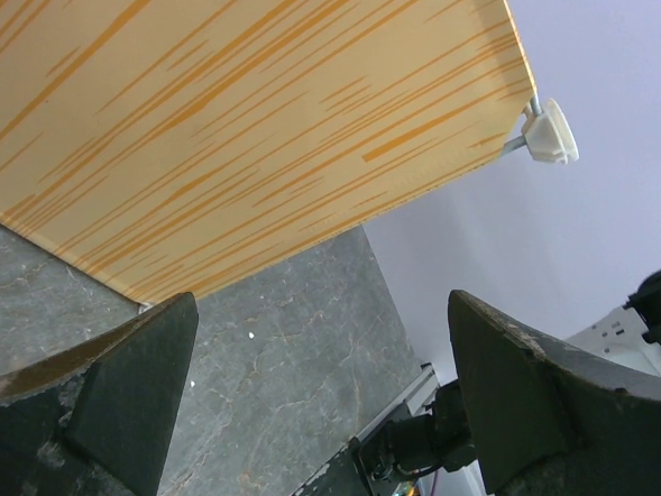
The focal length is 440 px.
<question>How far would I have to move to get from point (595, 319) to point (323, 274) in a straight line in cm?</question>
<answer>49.0 cm</answer>
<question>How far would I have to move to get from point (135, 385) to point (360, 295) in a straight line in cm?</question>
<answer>63.7 cm</answer>
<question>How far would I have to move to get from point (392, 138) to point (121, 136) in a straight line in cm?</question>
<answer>14.1 cm</answer>
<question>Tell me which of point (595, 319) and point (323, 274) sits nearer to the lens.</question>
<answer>point (323, 274)</answer>
